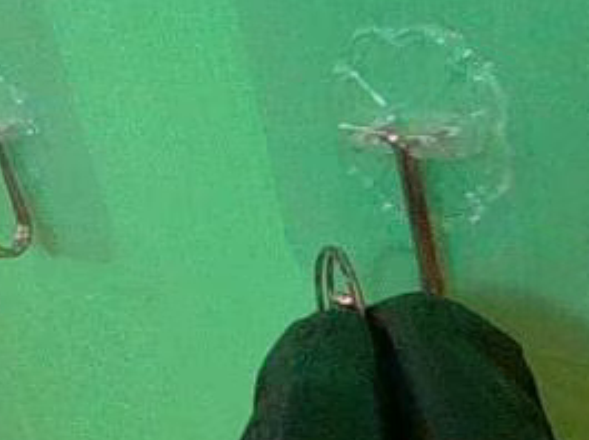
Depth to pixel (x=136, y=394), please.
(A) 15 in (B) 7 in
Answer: B
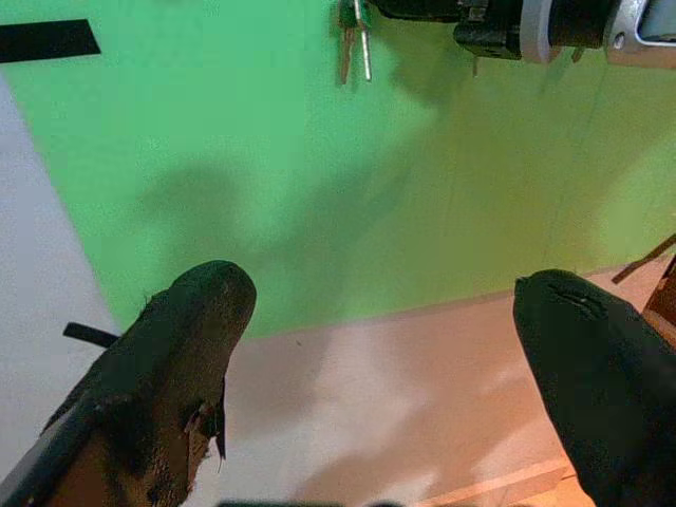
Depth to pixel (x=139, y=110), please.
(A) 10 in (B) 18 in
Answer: A
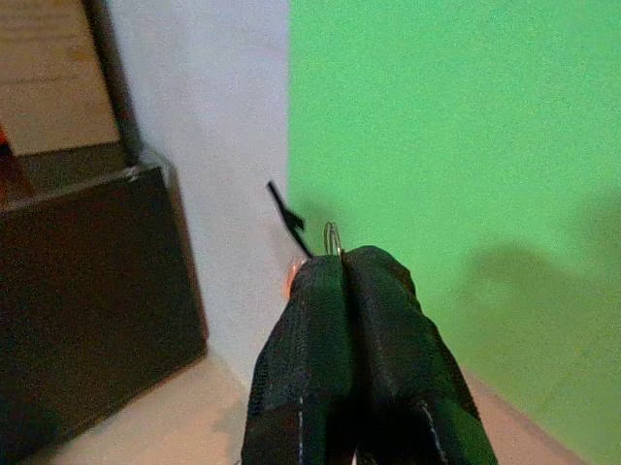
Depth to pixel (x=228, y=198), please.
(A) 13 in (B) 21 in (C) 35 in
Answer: B
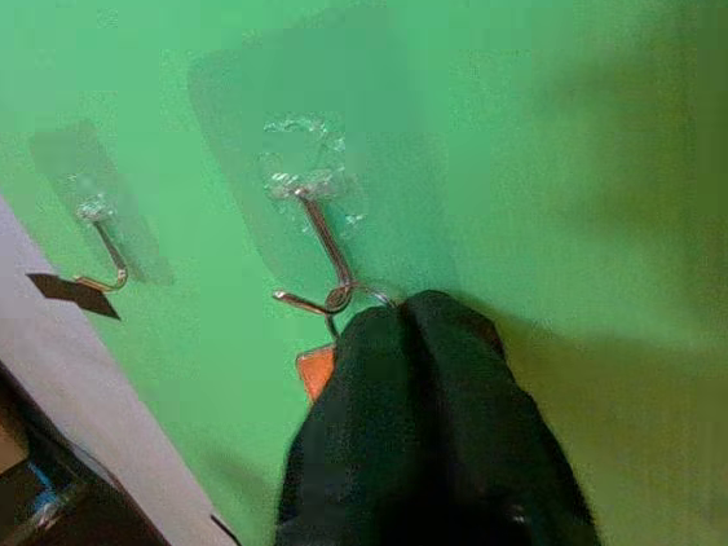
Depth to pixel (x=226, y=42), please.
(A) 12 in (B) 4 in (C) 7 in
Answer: B
